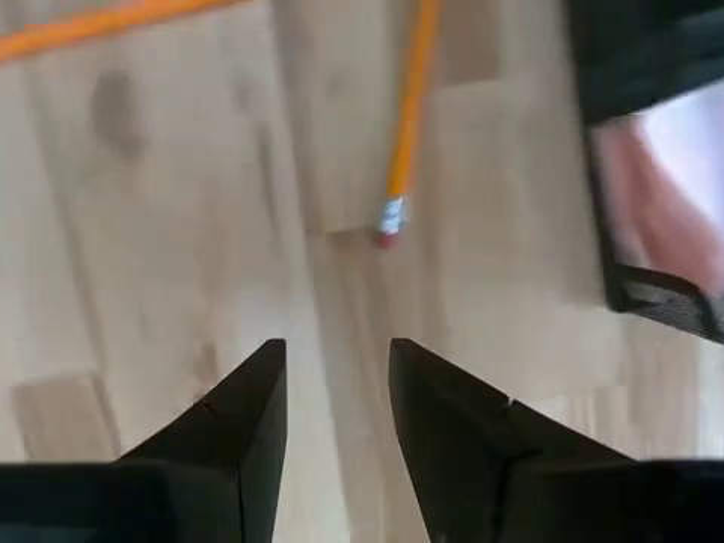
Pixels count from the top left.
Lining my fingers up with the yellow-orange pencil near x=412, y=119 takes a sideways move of 0.03 m to the right.
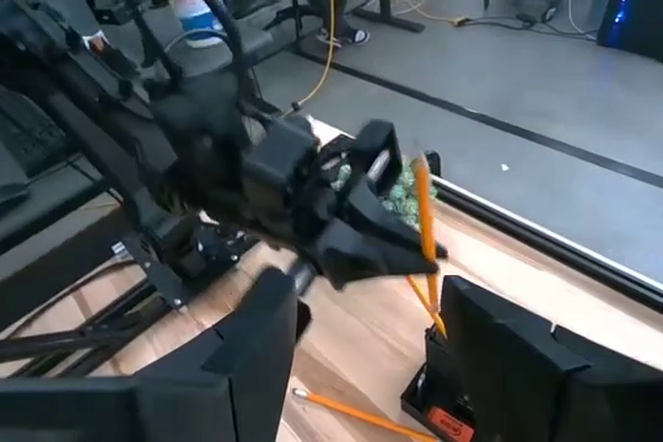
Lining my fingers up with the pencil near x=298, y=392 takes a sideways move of 0.06 m to the left.
